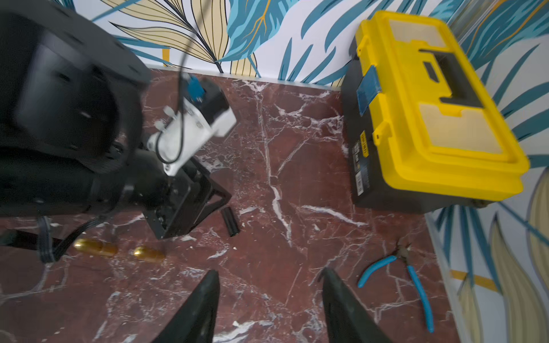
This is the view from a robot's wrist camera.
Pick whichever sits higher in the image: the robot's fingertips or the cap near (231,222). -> The cap near (231,222)
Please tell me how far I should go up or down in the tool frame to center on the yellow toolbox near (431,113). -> Up by 0.033 metres
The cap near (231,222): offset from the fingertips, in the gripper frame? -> Left by 0.072 metres / down by 0.153 metres / forward by 0.215 metres
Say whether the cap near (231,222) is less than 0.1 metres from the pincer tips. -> No
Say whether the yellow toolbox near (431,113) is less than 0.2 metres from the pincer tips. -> No
